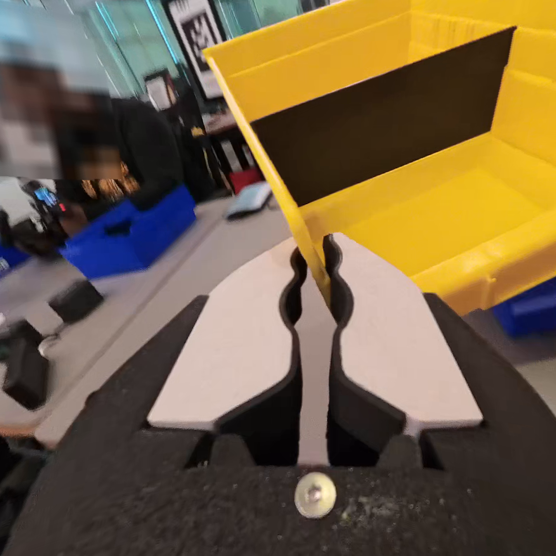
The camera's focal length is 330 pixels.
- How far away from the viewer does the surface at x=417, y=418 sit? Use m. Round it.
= 0.06
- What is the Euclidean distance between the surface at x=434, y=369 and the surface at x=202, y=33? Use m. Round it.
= 1.25
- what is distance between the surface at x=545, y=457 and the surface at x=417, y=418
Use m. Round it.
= 0.02
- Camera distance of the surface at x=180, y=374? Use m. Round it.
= 0.08
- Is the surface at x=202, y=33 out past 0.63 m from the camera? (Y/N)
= Y
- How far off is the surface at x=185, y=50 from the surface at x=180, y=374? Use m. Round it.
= 1.33
